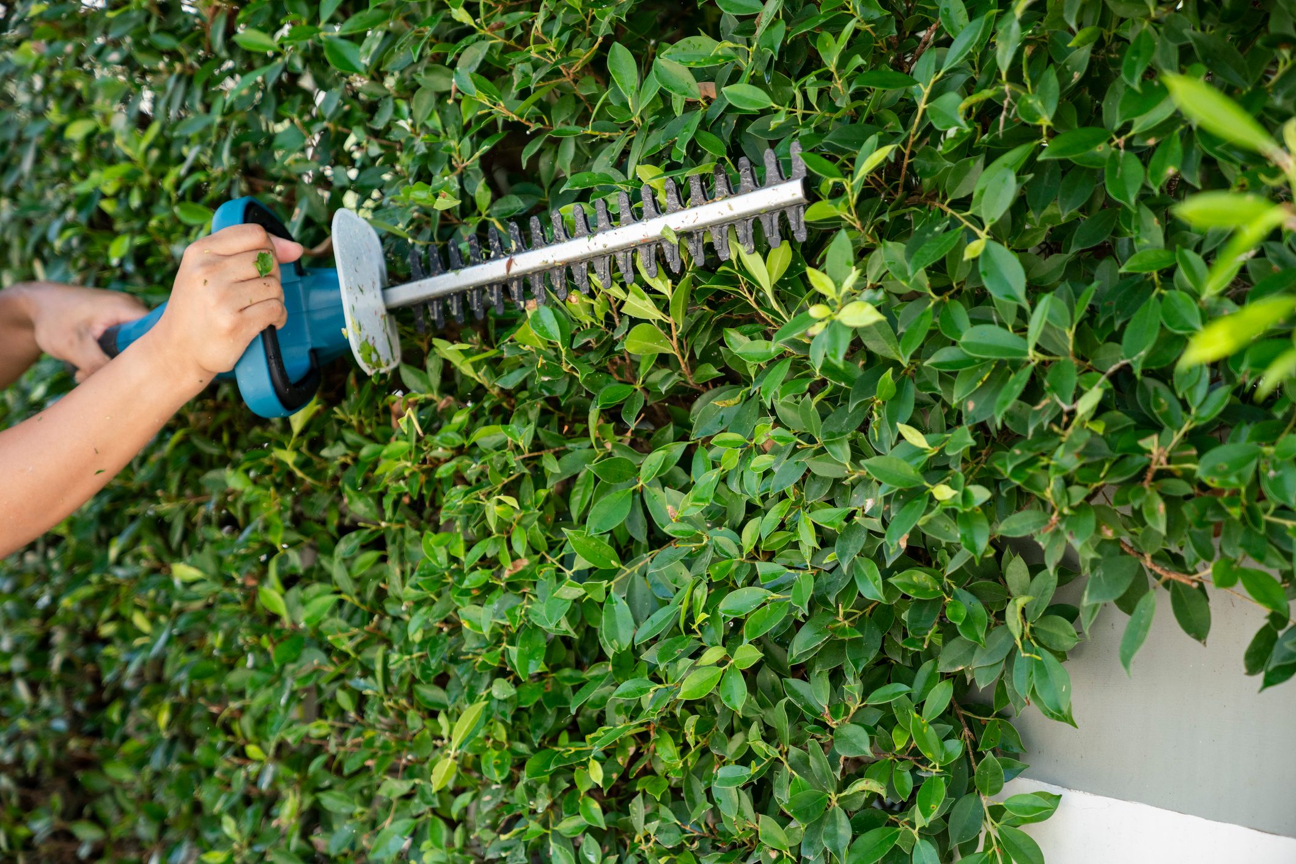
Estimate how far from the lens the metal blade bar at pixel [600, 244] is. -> 88.9cm.
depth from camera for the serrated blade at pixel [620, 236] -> 88.1cm.
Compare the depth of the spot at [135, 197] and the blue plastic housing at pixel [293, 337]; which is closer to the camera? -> The blue plastic housing at pixel [293, 337].
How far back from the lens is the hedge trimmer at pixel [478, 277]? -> 96.7cm.
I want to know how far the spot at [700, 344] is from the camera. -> 88.2cm.
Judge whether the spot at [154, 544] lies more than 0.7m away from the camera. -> Yep.
